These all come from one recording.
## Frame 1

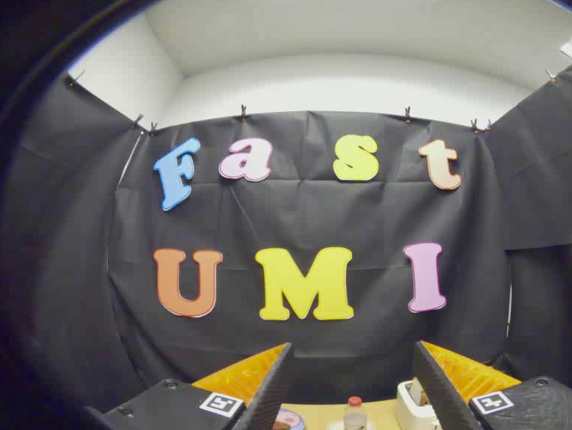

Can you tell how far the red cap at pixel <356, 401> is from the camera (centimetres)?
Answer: 34.8cm
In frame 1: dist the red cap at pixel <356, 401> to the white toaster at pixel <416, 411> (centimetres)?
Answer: 15.3cm
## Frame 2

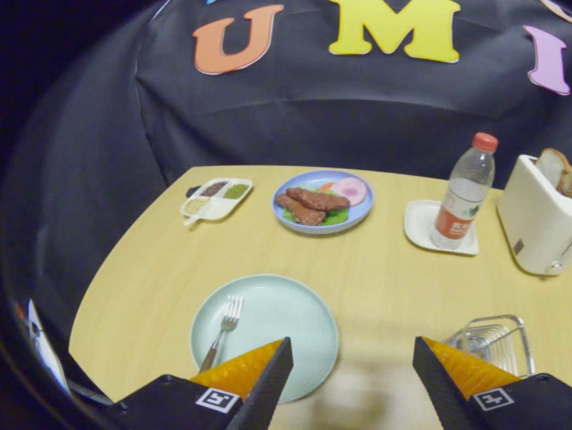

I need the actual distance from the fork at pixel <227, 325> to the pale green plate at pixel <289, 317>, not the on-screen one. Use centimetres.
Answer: 9.3cm
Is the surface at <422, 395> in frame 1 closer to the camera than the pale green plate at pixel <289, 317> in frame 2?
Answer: no
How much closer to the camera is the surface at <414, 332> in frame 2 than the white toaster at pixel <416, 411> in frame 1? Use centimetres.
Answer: 4.9cm
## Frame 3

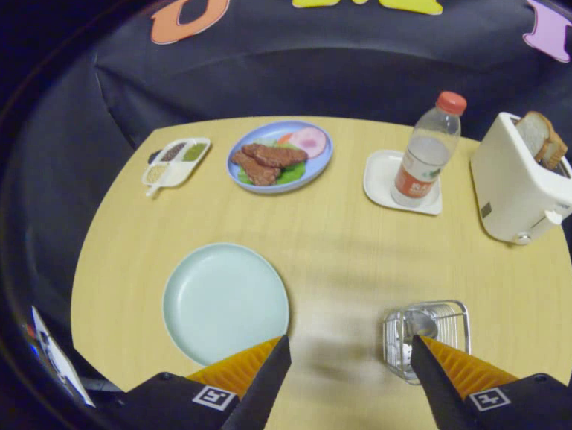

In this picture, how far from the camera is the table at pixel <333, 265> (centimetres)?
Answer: 33.8cm
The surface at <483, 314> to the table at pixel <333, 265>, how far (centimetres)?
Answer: 25.3cm
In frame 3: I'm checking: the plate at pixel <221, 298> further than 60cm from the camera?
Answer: no
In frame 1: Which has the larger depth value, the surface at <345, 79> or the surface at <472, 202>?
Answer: the surface at <345, 79>
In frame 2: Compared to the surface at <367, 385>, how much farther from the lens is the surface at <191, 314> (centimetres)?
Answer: 13.7cm
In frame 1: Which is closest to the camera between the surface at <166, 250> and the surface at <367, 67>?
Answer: the surface at <166, 250>
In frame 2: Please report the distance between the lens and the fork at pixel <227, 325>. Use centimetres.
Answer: 30.3cm
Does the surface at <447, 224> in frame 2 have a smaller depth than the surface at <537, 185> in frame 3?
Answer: no
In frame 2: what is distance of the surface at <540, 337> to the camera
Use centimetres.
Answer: 14.7cm
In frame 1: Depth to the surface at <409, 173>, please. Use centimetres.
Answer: 86.9cm
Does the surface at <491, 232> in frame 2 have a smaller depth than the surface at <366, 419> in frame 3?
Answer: no
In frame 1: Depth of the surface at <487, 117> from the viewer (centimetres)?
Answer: 87.1cm
